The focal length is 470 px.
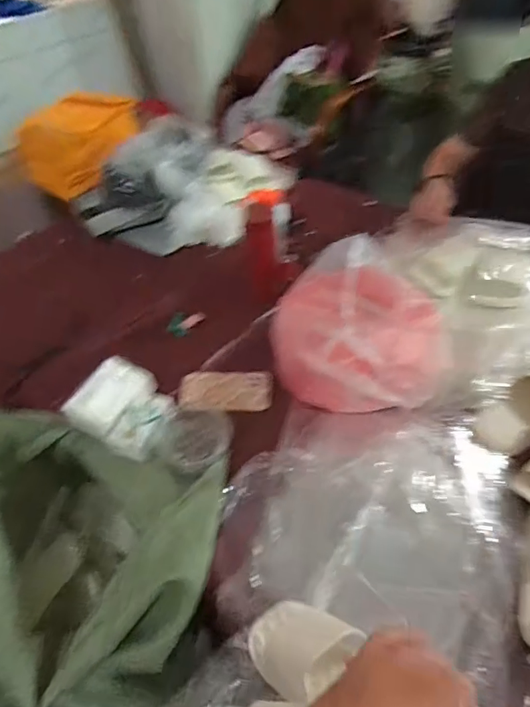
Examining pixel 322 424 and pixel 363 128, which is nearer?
pixel 322 424

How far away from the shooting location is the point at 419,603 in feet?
2.098

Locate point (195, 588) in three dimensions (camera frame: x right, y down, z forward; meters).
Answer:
(-0.100, 0.335, 0.673)

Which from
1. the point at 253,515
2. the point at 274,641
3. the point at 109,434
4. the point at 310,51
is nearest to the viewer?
the point at 274,641

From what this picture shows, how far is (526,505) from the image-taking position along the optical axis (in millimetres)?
704

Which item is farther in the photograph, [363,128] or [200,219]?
[363,128]

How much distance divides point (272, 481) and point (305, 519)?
77 millimetres

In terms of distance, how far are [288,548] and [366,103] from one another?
168.5 cm

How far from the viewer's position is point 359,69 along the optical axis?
1724 millimetres

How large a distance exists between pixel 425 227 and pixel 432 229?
0.019 meters

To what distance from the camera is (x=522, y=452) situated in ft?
2.419

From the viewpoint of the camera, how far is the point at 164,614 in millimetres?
668

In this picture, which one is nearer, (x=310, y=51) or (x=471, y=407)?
(x=471, y=407)

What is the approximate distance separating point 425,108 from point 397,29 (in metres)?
0.704

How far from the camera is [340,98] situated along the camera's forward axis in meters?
1.759

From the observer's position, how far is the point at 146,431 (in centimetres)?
78.7

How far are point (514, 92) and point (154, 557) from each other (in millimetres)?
1173

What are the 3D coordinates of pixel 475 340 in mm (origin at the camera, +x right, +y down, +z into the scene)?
(386, -24, 867)

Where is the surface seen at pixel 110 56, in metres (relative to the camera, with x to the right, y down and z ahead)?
(-0.626, -1.204, 1.917)

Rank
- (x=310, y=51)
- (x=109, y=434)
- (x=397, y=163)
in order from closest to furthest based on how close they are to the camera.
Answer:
(x=109, y=434) < (x=310, y=51) < (x=397, y=163)

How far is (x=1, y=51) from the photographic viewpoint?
69.07 inches

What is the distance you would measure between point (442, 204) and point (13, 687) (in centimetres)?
119.7

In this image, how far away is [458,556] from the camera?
669 millimetres
